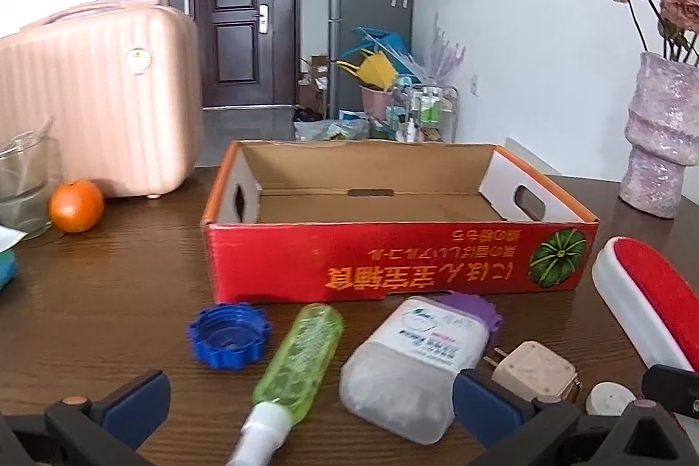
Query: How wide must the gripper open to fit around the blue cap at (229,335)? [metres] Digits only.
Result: 0.05
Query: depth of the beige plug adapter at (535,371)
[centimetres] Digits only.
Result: 23
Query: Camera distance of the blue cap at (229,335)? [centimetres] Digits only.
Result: 30
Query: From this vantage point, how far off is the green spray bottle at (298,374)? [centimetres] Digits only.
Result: 24
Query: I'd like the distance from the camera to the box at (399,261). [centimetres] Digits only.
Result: 33
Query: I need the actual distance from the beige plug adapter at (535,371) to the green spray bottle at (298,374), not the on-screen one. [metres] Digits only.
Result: 0.14
